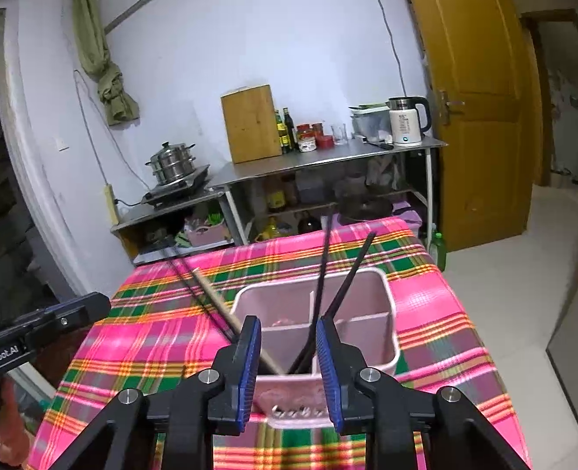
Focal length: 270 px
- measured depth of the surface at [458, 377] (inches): 9.4
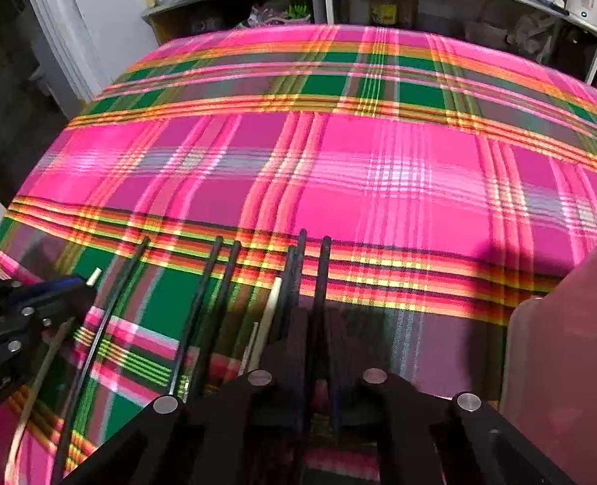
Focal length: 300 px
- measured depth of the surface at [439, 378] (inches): 4.3
